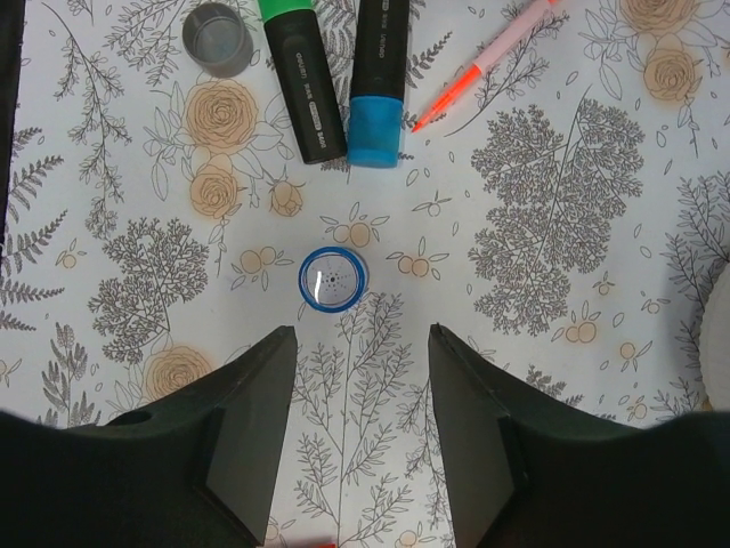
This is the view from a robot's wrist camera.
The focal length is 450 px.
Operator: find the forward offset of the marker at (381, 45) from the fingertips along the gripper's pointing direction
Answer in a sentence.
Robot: The remaining forward travel before the fingers are even with the marker at (381, 45) is 5.9 inches.
